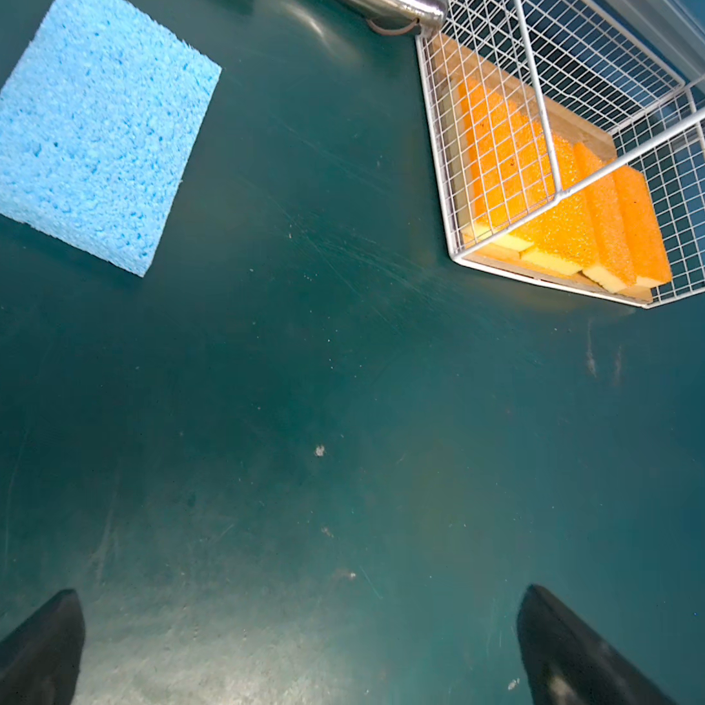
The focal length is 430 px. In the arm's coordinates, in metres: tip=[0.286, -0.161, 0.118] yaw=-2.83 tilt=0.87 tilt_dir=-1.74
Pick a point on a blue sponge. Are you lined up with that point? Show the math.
Blue sponge: at (73, 160)
Spot straight below the gripper: (171, 548)
Gap right in the picture: about -0.057 m
Gap up in the picture: about 0.149 m
Picture right, in the arm's axes = (cos(yaw), sin(yaw)) = (cos(-2.83), sin(-2.83)) = (-0.952, -0.307)
Picture up, in the arm's axes = (-sin(yaw), cos(yaw)) = (0.307, -0.952)
Move = gap right * picture right + gap up * picture up = -0.057 * (-0.952, -0.307) + 0.149 * (0.307, -0.952) = (0.100, -0.124) m
Goal = tip + move = (0.286, -0.161) + (0.100, -0.124) = (0.386, -0.285) m
Distance to move = sqrt(0.100^2 + (-0.124)^2) = 0.159 m
Lined up (within 0.02 m)? 0.159 >= 0.02, so no
